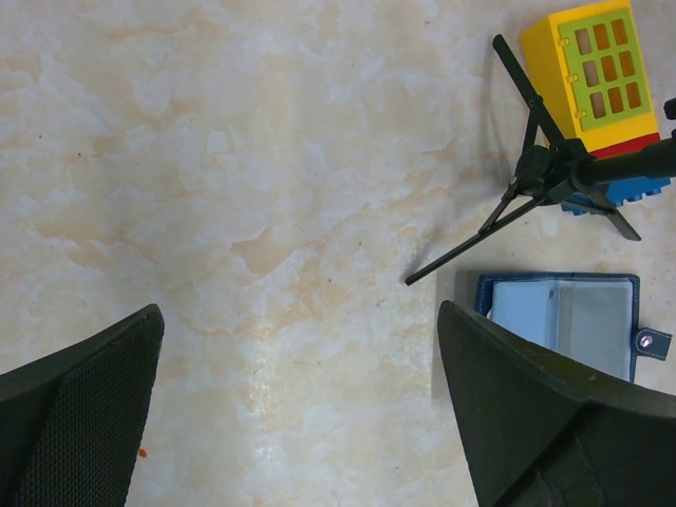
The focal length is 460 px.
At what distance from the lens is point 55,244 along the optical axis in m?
0.279

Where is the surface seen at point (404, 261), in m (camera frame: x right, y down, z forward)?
(0.046, 0.006, 0.331)

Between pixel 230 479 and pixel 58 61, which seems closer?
pixel 58 61

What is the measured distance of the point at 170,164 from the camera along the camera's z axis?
11.54 inches

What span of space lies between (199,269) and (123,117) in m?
0.110

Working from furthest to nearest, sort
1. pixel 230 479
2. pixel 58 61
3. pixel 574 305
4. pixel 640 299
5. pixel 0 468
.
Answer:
pixel 640 299, pixel 574 305, pixel 230 479, pixel 58 61, pixel 0 468

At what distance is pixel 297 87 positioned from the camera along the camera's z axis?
310mm

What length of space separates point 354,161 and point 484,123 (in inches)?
4.02

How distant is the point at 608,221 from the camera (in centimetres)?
36.7

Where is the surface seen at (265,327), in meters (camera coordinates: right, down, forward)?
(-0.050, 0.051, 0.311)

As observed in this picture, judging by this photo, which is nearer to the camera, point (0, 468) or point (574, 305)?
point (0, 468)

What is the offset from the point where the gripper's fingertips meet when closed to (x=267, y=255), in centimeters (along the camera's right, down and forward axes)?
(-3.7, -1.8, 16.1)

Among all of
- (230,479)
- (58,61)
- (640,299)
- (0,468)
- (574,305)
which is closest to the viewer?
(0,468)

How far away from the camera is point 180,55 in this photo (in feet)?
0.957

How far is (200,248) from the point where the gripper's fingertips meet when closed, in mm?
172

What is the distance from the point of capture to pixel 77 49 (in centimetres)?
27.8

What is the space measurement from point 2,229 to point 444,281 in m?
0.299

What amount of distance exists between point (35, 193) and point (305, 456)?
0.253m

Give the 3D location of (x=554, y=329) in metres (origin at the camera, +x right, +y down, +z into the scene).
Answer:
(0.157, 0.055, 0.346)

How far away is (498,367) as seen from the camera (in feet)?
0.345

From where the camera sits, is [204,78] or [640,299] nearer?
[204,78]

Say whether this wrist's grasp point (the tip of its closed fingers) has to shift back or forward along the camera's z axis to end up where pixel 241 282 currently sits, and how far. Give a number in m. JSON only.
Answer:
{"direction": "forward", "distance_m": 0.158}

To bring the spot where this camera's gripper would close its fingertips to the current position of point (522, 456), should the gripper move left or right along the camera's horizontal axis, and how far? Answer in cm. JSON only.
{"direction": "right", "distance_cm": 4.9}

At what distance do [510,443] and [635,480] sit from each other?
3.7 cm

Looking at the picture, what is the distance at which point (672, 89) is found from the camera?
37.5 centimetres

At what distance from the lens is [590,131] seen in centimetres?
32.4
